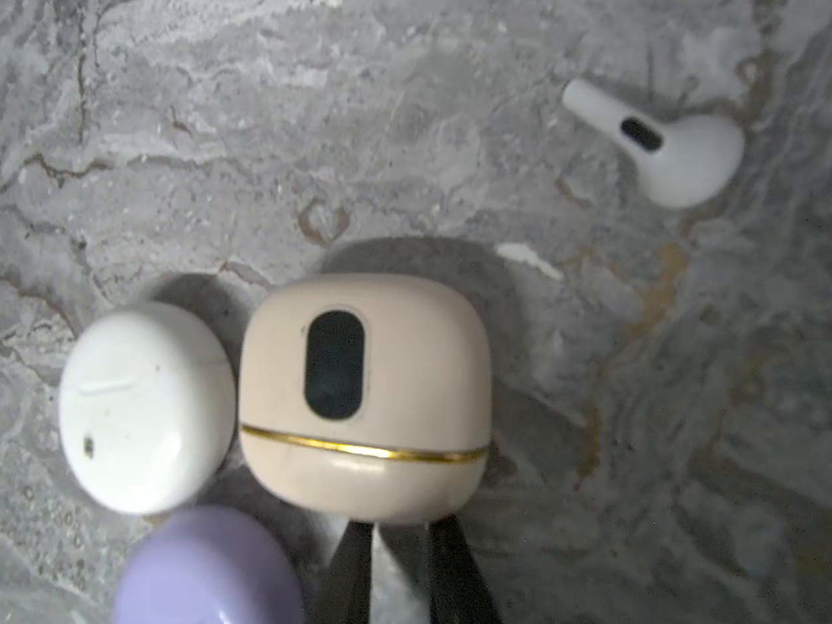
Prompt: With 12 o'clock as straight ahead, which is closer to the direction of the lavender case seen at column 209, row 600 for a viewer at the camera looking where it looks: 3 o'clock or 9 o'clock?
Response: 9 o'clock

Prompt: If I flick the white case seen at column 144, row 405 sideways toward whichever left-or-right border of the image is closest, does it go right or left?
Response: left

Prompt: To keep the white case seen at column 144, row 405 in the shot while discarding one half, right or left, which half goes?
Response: right

